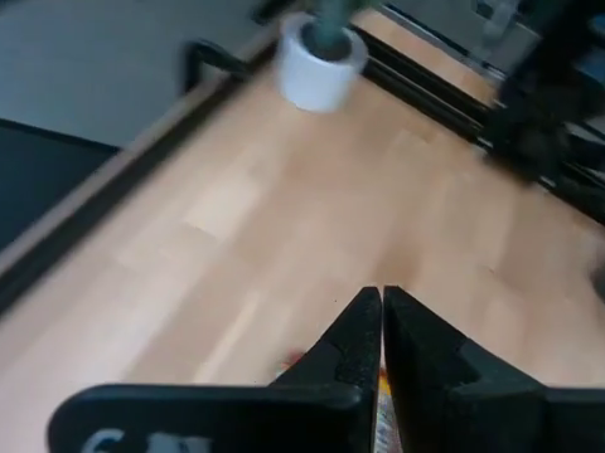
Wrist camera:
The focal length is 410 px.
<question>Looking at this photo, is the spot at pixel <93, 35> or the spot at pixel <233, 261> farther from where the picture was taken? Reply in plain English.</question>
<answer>The spot at pixel <93, 35> is the more distant one.</answer>
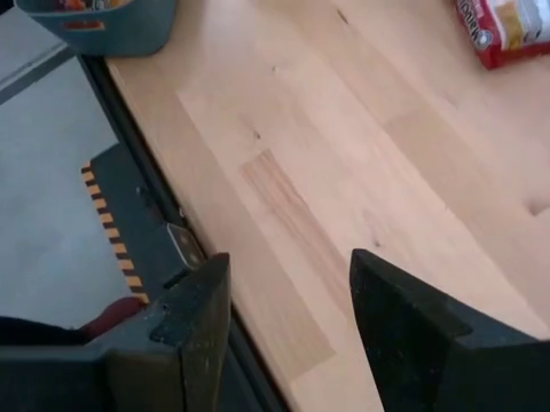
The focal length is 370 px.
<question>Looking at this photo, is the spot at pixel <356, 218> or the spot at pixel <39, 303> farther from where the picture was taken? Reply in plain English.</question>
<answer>The spot at pixel <39, 303> is the more distant one.</answer>
